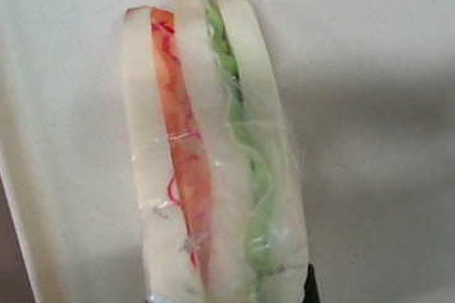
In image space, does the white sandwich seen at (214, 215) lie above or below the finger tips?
above
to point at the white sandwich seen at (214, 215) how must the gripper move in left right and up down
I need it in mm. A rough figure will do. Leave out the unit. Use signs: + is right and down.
-2, -31
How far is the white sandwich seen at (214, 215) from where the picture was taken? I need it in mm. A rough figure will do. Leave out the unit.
127
